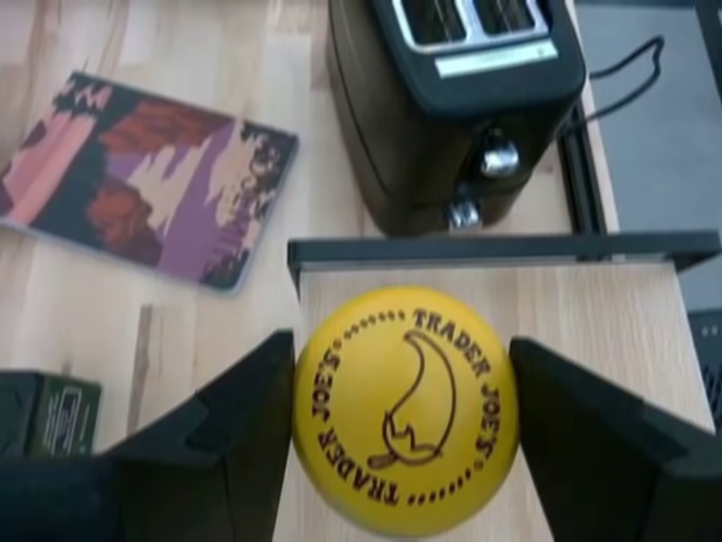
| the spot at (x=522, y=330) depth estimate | 240 mm |
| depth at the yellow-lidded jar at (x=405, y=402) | 95 mm |
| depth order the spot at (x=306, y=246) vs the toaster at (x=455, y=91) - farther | the toaster at (x=455, y=91) |
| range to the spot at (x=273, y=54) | 463 mm |
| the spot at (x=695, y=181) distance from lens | 1320 mm |
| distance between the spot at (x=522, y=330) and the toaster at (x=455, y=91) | 136 mm |
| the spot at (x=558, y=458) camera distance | 82 mm |
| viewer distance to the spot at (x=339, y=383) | 97 mm |
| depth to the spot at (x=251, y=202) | 405 mm |
